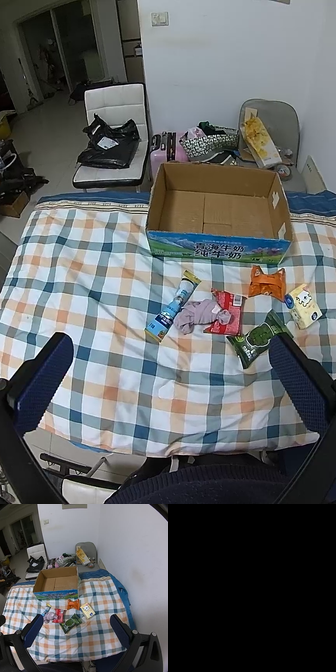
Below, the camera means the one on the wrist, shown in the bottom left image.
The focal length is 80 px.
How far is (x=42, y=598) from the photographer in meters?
0.56

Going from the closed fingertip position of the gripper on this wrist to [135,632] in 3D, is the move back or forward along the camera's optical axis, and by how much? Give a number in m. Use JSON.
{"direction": "back", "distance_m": 0.060}

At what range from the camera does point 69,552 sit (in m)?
1.43

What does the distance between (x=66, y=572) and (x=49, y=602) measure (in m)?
0.31

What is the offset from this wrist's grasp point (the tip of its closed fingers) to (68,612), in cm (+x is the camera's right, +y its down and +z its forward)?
(-9.5, 12.6, 40.5)

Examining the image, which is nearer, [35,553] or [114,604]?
[114,604]

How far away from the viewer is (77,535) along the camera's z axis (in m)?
1.18

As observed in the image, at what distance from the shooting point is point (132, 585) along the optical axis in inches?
21.62

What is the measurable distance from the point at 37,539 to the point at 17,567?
214.4cm

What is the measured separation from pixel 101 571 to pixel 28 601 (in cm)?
72.9

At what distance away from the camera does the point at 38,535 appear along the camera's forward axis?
9.664ft

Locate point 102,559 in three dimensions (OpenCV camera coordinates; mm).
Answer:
(308, -467, 1228)

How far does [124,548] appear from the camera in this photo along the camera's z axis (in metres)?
0.58

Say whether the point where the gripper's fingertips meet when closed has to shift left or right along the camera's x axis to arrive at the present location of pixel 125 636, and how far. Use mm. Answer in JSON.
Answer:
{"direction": "right", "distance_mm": 60}

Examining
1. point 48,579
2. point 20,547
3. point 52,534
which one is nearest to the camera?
point 48,579

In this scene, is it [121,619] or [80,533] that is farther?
[80,533]

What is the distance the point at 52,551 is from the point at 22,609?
4.081 ft

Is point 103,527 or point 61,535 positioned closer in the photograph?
point 103,527

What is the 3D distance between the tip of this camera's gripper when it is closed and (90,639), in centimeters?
41.4

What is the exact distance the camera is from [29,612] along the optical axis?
1.618 feet

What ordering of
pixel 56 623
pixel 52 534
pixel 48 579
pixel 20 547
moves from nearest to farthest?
pixel 56 623 < pixel 48 579 < pixel 52 534 < pixel 20 547

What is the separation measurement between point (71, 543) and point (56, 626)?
1.35m

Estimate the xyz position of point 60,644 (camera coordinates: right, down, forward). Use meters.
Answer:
(-0.136, 0.348, 0.387)

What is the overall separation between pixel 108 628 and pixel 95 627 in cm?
8.7

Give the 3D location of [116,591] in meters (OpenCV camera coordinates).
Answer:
(0.269, 0.027, 0.619)

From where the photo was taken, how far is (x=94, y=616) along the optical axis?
0.53 m

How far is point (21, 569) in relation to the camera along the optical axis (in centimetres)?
219.3
